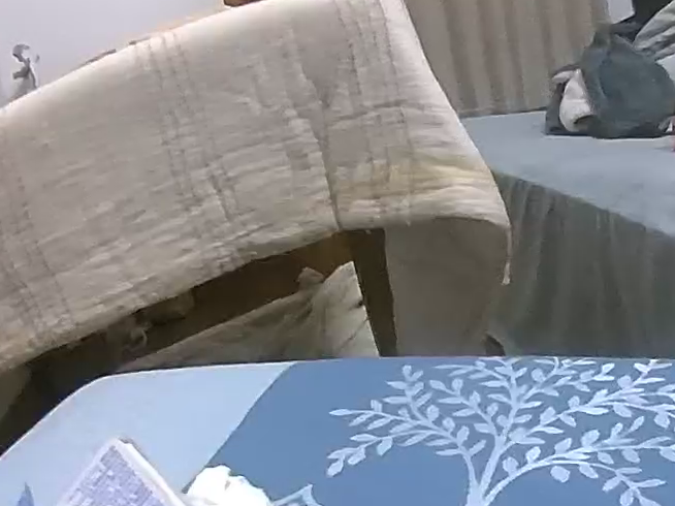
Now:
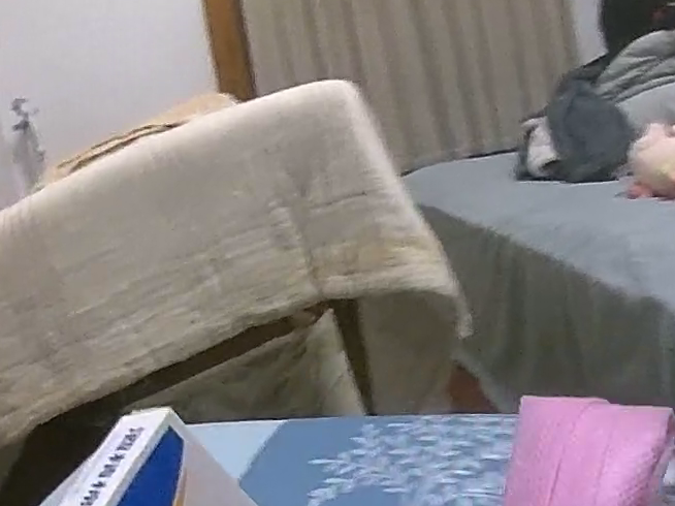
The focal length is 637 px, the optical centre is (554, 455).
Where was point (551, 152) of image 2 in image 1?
[586, 105]
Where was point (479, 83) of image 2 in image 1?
[502, 41]
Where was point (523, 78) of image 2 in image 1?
[548, 39]
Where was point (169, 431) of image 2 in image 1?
moved
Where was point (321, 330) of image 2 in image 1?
[331, 289]
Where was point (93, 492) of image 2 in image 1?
moved
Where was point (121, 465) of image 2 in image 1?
moved
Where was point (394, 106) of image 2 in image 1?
hidden
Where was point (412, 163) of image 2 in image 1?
hidden
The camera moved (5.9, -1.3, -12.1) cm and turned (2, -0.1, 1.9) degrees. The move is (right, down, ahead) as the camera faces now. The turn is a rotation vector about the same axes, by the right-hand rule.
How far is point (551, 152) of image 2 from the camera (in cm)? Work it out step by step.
Same point in image 1: (586, 105)
Lens distortion: too large to triangulate
Estimated depth ~ 160.5 cm
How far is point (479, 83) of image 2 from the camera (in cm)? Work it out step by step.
Same point in image 1: (502, 41)
Lens distortion: too large to triangulate
Estimated depth ~ 245.5 cm
